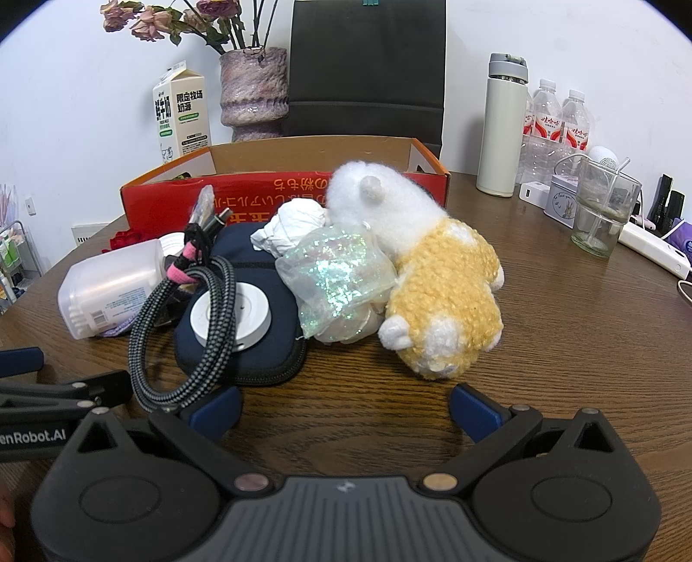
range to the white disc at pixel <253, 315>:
15 cm.
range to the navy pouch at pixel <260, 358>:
15 cm.
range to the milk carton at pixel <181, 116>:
40 cm.
